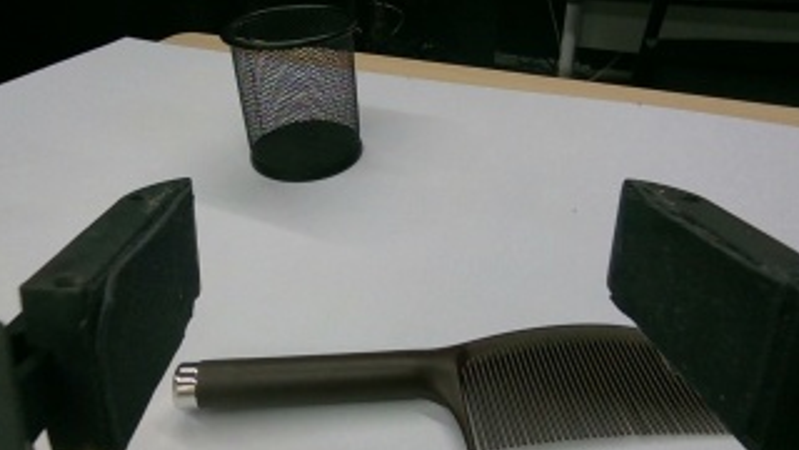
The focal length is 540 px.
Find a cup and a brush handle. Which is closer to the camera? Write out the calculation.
Cup: at (288, 43), depth ≈ 32.2 cm
Brush handle: at (373, 376), depth ≈ 21.7 cm
Comparison: 21.7 < 32.2
Answer: brush handle
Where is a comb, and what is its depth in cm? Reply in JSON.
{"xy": [573, 381], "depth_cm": 21.5}
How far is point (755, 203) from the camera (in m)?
0.318
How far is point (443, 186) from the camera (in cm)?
35.6
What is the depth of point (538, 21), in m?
2.011
